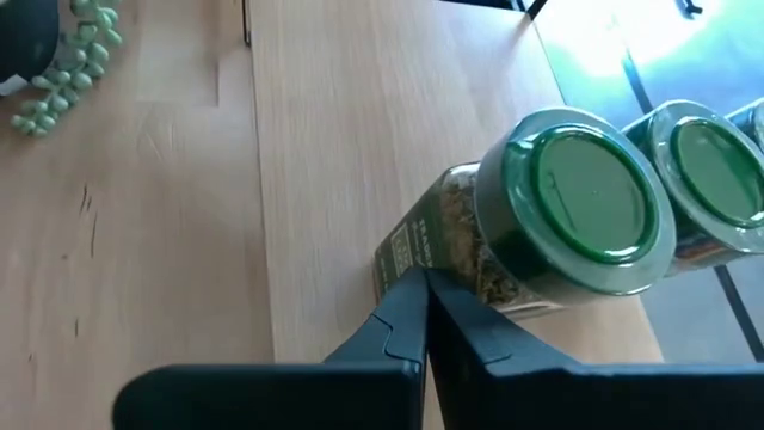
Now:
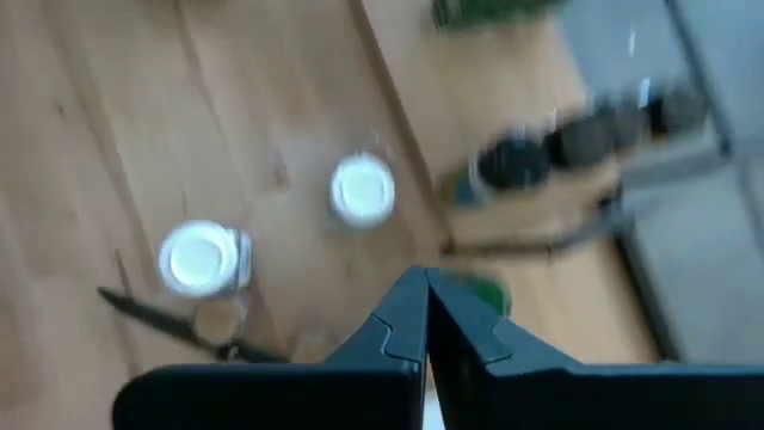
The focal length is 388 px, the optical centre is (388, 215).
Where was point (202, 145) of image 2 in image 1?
out of view
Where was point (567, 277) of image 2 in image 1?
out of view
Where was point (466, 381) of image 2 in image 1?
on the gripper
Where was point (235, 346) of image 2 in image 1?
out of view
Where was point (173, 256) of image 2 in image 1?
out of view
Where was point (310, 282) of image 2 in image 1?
out of view
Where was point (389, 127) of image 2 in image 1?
out of view
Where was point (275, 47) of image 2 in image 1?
[85, 266]
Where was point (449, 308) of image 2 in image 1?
on the gripper
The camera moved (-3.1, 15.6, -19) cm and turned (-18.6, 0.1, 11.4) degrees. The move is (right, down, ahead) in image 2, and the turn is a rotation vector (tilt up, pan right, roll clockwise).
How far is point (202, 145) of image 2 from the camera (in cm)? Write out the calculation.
In image 1: out of view, so can't triangulate
Estimated depth: about 34.5 cm
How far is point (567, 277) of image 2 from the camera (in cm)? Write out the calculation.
In image 1: out of view, so can't triangulate
Estimated depth: about 42.1 cm
